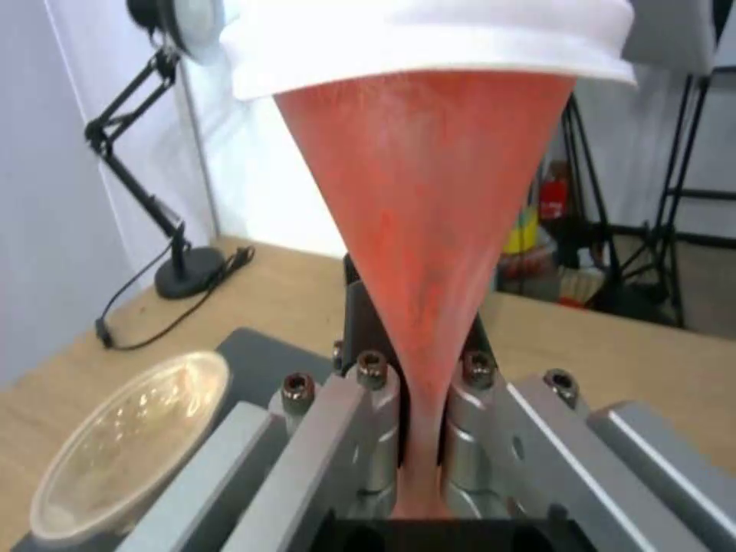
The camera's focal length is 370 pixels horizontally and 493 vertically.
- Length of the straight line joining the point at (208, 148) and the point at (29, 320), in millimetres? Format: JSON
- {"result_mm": 593}
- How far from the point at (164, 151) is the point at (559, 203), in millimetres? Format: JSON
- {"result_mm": 2192}
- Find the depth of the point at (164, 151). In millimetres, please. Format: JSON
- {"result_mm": 854}
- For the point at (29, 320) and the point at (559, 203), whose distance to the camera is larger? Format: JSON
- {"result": "point at (559, 203)"}
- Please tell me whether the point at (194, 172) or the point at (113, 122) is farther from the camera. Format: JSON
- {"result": "point at (194, 172)"}
